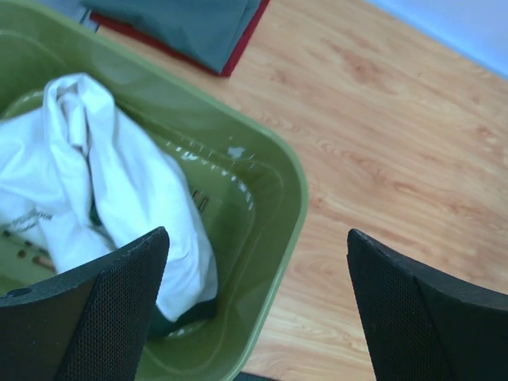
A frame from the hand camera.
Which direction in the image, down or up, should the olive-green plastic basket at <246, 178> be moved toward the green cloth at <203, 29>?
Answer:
up
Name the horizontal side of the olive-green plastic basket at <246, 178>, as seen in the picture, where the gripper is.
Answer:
right
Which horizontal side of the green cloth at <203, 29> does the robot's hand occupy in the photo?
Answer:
right
